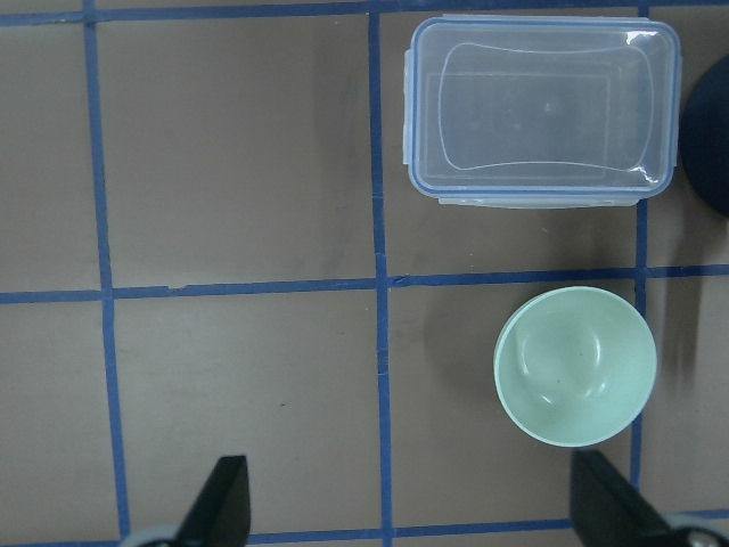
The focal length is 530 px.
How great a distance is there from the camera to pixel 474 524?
49.9 cm

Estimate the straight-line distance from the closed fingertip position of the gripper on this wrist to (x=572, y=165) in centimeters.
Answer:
30.4

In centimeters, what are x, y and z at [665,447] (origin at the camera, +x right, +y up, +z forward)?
(28.2, -16.4, 49.7)

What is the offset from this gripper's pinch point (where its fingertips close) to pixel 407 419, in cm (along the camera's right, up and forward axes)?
(2.5, -7.7, 32.8)

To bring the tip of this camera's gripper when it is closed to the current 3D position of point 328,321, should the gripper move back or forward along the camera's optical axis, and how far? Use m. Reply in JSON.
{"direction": "forward", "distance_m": 0.317}

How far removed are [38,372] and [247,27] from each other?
0.356 meters

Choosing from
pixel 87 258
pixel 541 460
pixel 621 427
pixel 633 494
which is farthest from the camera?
pixel 541 460

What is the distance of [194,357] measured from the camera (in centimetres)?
47.6

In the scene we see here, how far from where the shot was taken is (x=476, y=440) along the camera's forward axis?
0.492 metres

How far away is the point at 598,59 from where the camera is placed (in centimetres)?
38.5

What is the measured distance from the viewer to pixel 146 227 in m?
0.464

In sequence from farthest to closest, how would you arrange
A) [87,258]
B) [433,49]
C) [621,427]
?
[87,258], [621,427], [433,49]

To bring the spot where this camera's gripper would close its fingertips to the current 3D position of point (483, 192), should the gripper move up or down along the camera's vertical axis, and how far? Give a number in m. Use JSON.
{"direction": "up", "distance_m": 0.118}

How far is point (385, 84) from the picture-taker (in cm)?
45.9

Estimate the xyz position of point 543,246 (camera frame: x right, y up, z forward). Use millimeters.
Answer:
(159, 24, 476)

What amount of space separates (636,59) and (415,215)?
0.204 meters

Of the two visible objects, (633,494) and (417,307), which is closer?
(633,494)

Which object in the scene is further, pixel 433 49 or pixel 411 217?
pixel 411 217

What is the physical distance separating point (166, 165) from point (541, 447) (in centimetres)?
42.4

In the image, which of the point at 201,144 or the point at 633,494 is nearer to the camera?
the point at 633,494

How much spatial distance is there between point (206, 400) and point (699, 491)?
0.473m

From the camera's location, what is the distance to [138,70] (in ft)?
1.483

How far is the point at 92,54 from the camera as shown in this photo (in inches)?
17.71

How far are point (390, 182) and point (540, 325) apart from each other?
0.186 meters

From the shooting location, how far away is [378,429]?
0.488m

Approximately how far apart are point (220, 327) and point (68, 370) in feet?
0.465

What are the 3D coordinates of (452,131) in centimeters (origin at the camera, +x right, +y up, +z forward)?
(6.3, 10.4, 38.7)
